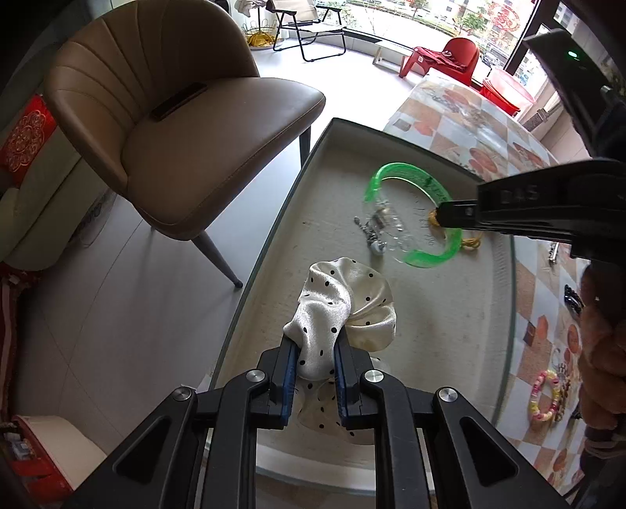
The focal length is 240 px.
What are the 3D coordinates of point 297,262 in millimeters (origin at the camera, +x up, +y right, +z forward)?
(4, -14, 187)

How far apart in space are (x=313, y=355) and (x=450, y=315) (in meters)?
0.14

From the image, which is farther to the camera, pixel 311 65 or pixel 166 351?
pixel 311 65

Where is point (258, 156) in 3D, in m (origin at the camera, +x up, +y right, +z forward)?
(0.203, -0.105, 0.402)

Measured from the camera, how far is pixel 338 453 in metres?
0.14

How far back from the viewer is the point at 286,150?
0.96 meters

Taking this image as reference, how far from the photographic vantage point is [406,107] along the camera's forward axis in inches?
11.18

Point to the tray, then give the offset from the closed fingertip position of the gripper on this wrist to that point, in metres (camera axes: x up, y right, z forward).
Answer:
[313,165], offset (0.125, -0.002, 0.069)

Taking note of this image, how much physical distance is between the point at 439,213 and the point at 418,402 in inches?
5.43

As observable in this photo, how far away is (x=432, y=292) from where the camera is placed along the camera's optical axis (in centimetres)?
18.7

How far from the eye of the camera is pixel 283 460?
13.2 cm

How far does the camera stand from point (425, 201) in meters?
0.22

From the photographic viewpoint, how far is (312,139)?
1.00 meters

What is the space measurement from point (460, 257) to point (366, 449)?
0.19 meters

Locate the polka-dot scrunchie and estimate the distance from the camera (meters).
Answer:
[344,305], 0.119 meters

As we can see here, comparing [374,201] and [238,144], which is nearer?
[374,201]

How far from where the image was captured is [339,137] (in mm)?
220

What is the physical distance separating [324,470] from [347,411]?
0.13 metres

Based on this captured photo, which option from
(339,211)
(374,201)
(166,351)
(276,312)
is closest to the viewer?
(374,201)
